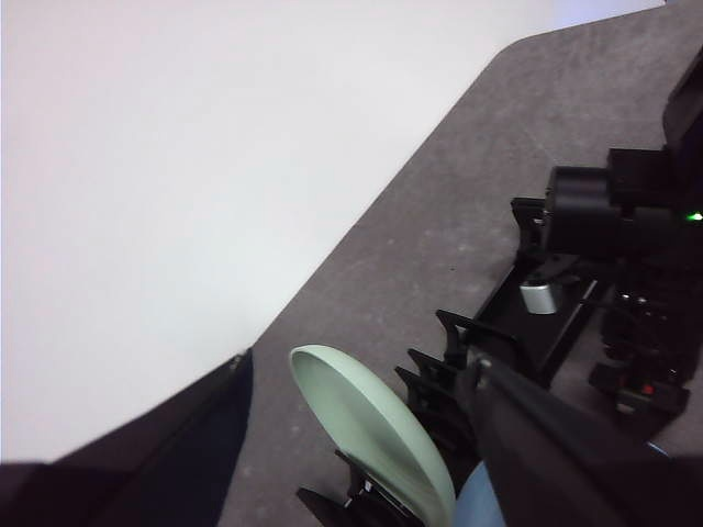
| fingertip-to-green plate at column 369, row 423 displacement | 1 centimeter to the right, 26 centimeters down, 30 centimeters forward |
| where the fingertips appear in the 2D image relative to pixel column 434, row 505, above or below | above |
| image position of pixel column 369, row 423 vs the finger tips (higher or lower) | lower |
